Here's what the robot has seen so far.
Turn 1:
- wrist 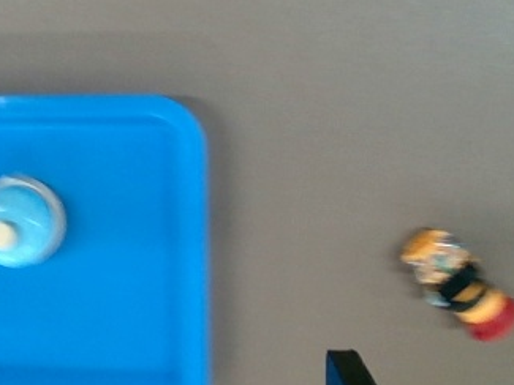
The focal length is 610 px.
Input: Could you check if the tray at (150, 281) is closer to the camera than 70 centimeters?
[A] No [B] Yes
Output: B
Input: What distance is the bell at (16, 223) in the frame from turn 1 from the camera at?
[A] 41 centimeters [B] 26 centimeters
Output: A
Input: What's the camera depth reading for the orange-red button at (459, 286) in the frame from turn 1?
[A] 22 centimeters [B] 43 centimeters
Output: B
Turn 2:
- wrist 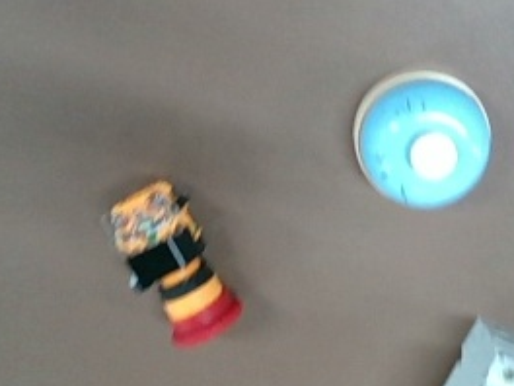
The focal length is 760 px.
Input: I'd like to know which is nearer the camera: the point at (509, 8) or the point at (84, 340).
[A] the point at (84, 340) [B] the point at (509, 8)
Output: B
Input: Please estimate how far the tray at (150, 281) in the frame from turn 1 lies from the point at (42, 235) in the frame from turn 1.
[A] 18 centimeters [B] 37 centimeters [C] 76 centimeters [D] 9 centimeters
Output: D
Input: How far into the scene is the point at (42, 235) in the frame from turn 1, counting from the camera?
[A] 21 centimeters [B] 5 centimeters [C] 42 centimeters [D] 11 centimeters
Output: C
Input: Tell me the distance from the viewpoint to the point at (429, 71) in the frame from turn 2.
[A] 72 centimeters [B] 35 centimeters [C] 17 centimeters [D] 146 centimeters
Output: B
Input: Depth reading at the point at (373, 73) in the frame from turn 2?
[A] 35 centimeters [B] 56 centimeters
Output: A
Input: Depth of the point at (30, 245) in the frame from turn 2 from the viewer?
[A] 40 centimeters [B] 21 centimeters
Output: A
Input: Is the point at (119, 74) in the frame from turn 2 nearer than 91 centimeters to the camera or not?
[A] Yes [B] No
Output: A
